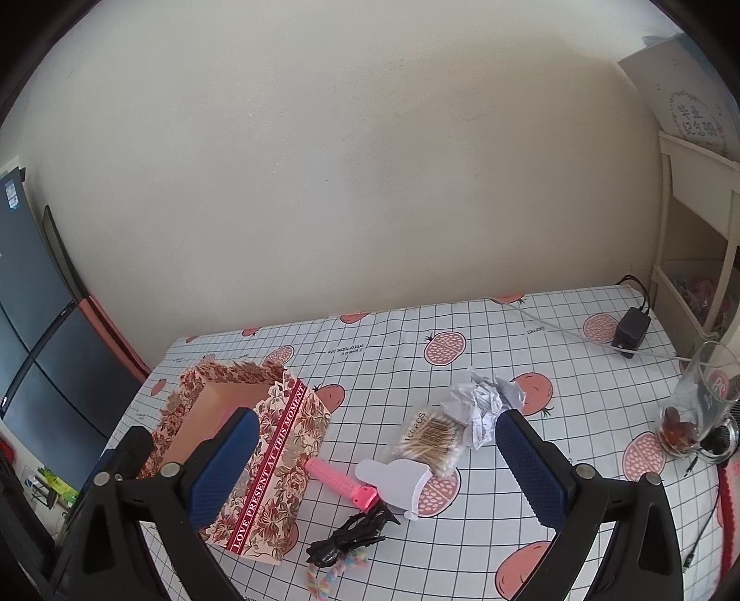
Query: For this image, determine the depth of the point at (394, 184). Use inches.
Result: 17.1
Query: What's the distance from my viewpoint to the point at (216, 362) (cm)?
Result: 37.6
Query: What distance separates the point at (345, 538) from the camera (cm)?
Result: 22.2
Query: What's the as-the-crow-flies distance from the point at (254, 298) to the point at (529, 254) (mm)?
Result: 645
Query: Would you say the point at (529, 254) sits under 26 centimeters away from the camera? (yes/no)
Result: No.
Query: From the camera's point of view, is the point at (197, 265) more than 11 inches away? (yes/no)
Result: Yes.
